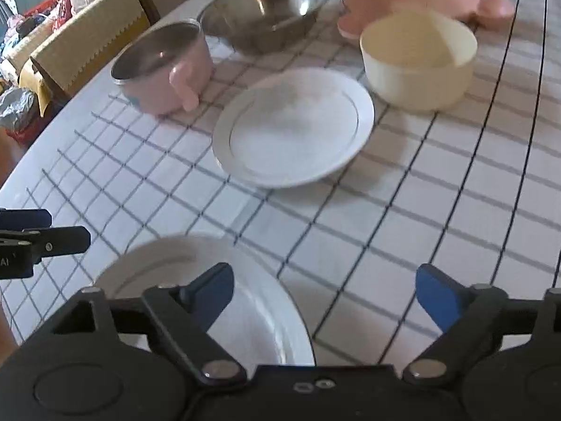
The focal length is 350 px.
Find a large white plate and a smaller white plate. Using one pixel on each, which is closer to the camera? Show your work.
Large white plate: pixel (258, 318), depth ≈ 23.0 cm
Smaller white plate: pixel (294, 128), depth ≈ 34.5 cm
Depths: 23.0 < 34.5
Answer: large white plate
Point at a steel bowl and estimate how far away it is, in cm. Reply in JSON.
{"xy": [265, 8], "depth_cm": 47.8}
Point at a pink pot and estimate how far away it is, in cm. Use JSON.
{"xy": [164, 69], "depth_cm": 33.1}
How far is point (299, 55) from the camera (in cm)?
42.4
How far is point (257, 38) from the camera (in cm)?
39.5
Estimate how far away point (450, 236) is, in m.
0.25
